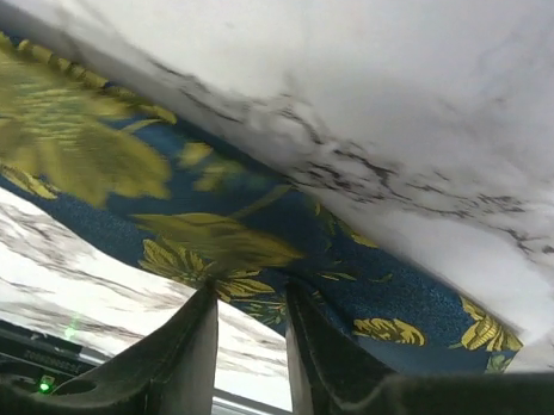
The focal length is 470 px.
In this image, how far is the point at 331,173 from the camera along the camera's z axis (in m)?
0.105

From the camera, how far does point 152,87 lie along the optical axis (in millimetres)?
96

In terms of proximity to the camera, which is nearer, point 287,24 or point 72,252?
point 287,24

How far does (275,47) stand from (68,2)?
38mm

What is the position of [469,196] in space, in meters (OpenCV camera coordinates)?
(0.042, -0.002, 0.103)

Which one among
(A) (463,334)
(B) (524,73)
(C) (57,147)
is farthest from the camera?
(A) (463,334)

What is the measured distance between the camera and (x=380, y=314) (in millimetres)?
142

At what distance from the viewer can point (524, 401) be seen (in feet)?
0.107

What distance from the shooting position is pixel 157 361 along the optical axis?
0.084 metres

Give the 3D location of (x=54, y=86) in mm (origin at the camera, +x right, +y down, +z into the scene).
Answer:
(-45, -24, 94)

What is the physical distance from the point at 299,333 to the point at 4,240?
123mm

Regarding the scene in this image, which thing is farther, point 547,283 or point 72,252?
point 72,252

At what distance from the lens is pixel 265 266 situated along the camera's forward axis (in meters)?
0.132

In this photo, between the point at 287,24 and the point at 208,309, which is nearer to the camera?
the point at 287,24

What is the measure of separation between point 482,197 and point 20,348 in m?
0.277

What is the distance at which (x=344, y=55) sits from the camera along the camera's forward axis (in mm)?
82

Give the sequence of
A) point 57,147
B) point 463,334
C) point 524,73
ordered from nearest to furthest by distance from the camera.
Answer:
1. point 524,73
2. point 57,147
3. point 463,334

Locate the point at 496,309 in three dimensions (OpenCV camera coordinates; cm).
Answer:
(6.5, 3.0, 13.8)

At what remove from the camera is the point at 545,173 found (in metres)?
0.094

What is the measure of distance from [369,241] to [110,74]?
0.073m

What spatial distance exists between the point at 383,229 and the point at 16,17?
9.1cm

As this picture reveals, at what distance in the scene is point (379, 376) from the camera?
0.075m
